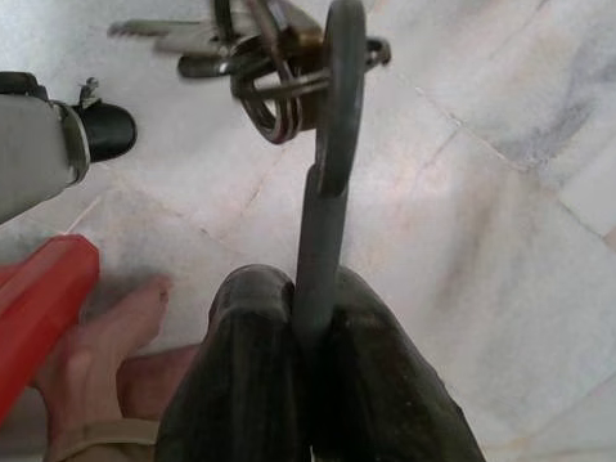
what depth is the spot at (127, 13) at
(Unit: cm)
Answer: Approx. 62.0 centimetres.
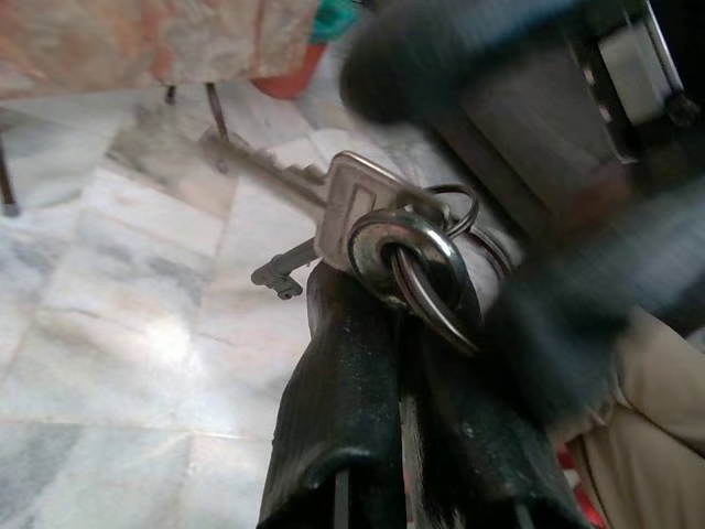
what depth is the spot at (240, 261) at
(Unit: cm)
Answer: Approx. 103.0 centimetres.
